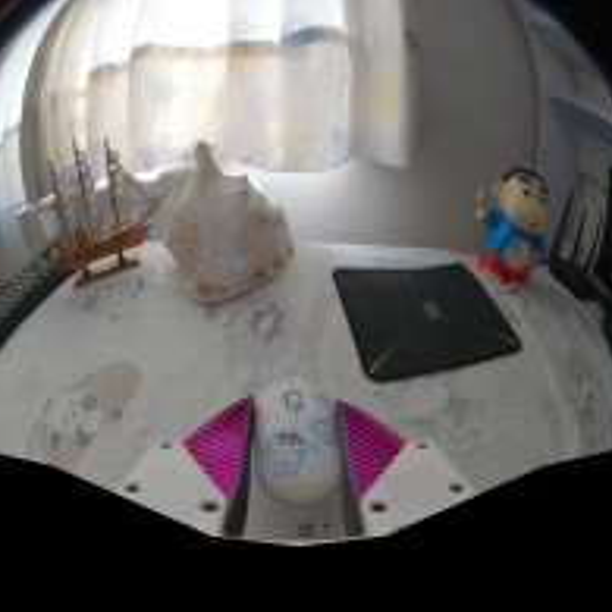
Where in the image do you see a mouse, and how far from the camera (in centimetres)? (296, 440), 12 cm
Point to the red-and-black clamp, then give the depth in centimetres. not in view
